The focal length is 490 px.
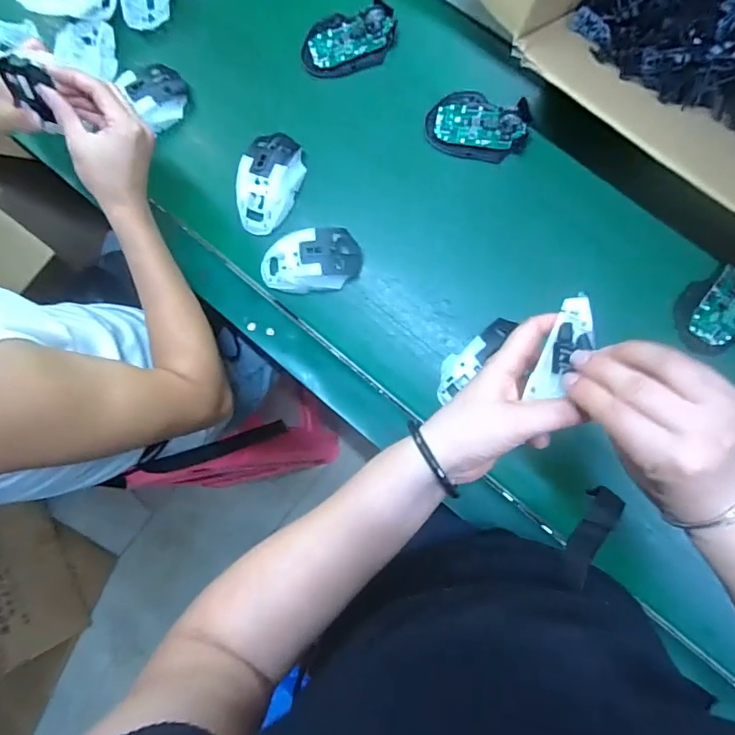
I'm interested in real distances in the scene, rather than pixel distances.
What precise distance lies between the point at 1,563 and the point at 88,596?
0.852ft

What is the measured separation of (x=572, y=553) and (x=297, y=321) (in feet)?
1.236

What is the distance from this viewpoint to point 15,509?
4.526ft

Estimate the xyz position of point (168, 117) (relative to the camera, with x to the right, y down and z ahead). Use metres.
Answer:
(-0.244, -0.306, 0.633)

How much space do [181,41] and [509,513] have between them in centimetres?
69.9

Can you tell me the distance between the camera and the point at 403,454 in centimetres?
32.3

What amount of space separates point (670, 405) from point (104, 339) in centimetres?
61.0

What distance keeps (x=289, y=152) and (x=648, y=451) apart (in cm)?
51.0

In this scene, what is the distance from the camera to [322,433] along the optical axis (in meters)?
1.184

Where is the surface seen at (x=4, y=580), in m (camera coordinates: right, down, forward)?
(-0.898, 0.531, 1.239)

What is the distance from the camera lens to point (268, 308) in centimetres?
59.1

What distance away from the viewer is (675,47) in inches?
17.88

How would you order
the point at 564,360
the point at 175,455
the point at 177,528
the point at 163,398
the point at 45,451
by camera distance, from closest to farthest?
the point at 564,360
the point at 45,451
the point at 163,398
the point at 175,455
the point at 177,528

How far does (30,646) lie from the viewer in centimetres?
122.6

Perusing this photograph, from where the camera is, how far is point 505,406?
0.315 metres

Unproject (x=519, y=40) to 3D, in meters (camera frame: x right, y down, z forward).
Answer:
(0.138, -0.293, 0.451)

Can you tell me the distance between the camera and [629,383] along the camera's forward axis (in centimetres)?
26.3

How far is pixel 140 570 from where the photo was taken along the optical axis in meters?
1.394

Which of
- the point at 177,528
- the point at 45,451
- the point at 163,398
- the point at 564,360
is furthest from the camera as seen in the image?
the point at 177,528

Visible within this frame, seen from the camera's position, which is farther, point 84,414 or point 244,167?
point 244,167

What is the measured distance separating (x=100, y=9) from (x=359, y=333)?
51.9 centimetres

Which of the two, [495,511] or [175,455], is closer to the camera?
[495,511]

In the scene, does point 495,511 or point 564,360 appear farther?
point 495,511
